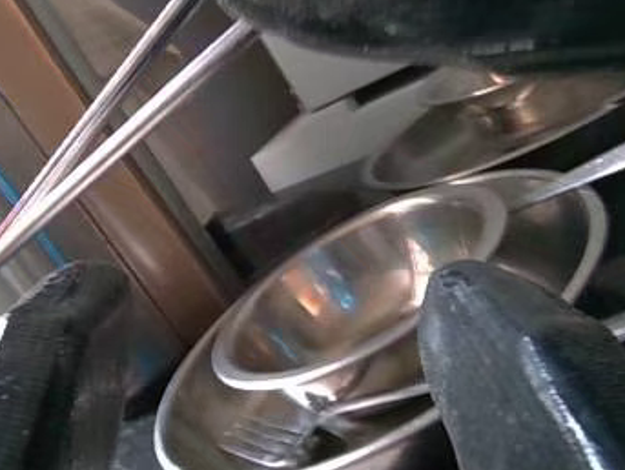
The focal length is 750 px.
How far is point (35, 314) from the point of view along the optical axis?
75 mm

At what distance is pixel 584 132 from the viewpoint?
0.34 meters

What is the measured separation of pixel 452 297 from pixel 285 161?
63.1 centimetres

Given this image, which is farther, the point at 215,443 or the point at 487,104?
the point at 487,104

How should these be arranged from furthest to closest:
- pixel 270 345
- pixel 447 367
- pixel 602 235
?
pixel 270 345
pixel 602 235
pixel 447 367

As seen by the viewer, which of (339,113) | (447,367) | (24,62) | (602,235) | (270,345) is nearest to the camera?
(447,367)

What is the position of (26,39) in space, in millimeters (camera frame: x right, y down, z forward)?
(-158, -108, 390)

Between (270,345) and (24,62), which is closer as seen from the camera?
(270,345)

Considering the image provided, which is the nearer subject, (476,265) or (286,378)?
(476,265)

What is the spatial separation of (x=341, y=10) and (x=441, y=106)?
0.36 metres

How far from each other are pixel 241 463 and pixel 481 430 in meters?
0.19

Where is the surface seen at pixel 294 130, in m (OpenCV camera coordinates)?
(-0.018, -0.099, 0.698)

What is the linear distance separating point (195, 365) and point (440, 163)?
19.7 centimetres

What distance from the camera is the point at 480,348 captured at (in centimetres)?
8.4

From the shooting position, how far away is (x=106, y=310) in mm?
82

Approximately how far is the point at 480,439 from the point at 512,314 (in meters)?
0.01

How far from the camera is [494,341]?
0.08m

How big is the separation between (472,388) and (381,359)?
15.7 cm

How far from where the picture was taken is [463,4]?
6.6 centimetres

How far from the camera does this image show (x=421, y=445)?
21.9 centimetres

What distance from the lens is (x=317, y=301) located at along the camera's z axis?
31.3 centimetres

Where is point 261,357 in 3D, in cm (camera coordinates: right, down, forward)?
(-2.0, 4.8, 28.6)

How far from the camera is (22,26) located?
390 mm
